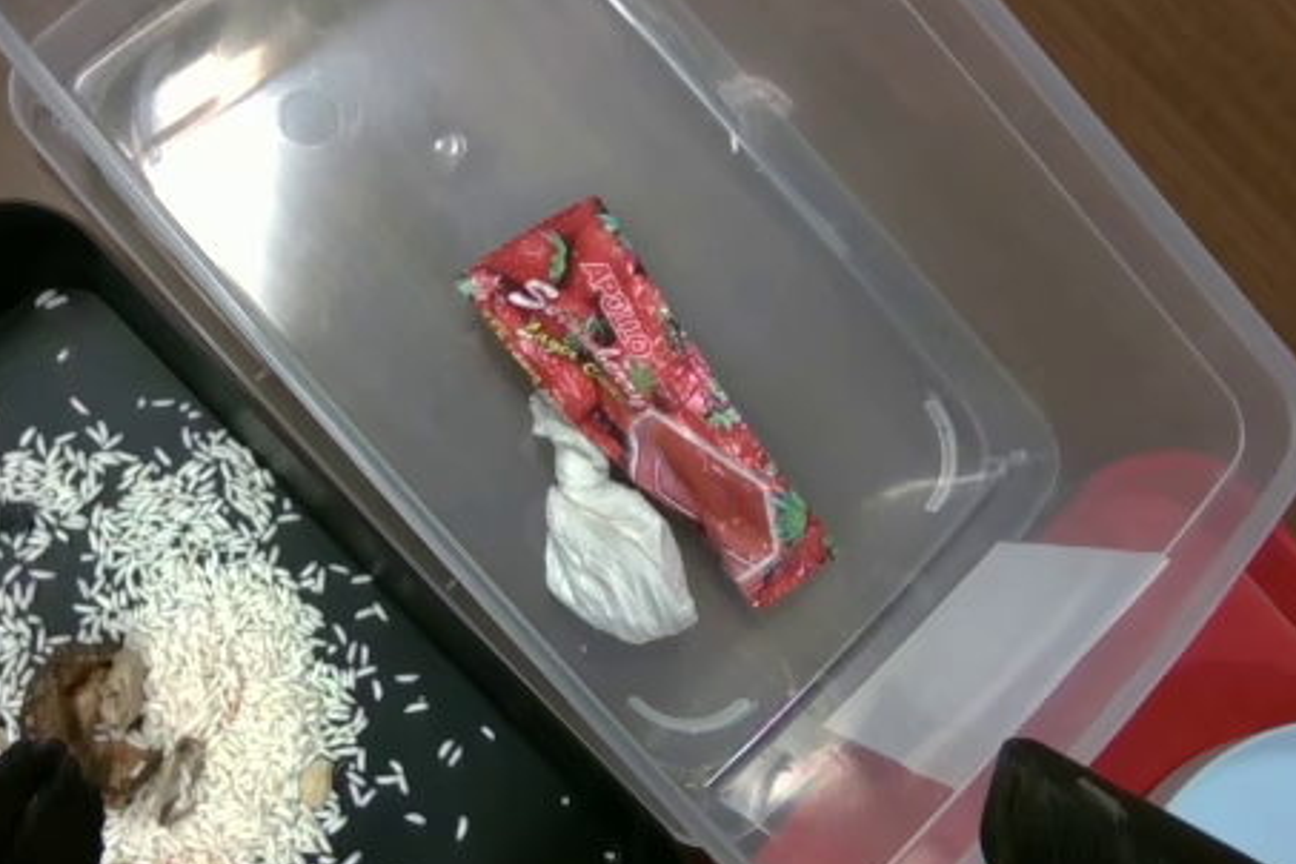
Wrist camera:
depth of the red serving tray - 13 in
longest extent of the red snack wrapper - 5 in
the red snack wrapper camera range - 11 in
